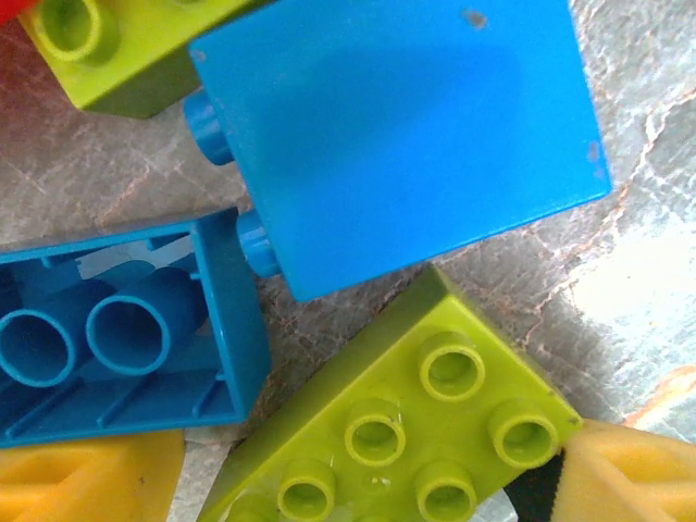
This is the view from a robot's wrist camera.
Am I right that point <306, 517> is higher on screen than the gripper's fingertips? No.
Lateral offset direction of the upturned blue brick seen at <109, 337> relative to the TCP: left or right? Left.
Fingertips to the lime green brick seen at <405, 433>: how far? 2.8 cm.
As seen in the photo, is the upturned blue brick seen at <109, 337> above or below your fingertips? Above.
